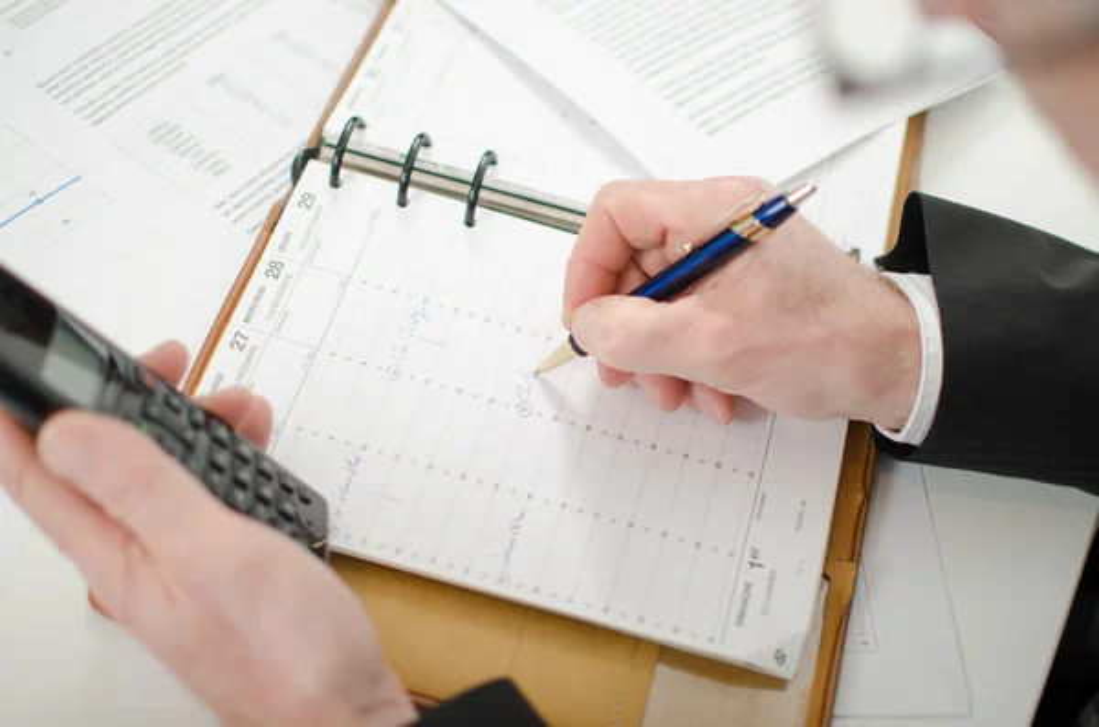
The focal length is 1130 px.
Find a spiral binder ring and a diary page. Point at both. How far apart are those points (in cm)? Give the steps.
Spiral binder ring: at (477, 185), depth ≈ 43.8 cm
Diary page: at (508, 438), depth ≈ 40.1 cm
Offset across the image ≈ 9.7 cm
Depth offset = 43.8 − 40.1 = 3.7 cm
Total distance = √(offset across the image² + depth offset²) = √(9.7² + 3.7²) = 10.4 cm
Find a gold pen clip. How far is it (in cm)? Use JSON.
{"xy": [735, 220], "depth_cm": 36.3}
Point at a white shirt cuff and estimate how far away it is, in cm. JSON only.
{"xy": [929, 358], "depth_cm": 38.8}
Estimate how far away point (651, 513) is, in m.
0.391
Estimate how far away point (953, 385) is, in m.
0.385
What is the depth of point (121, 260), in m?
0.450
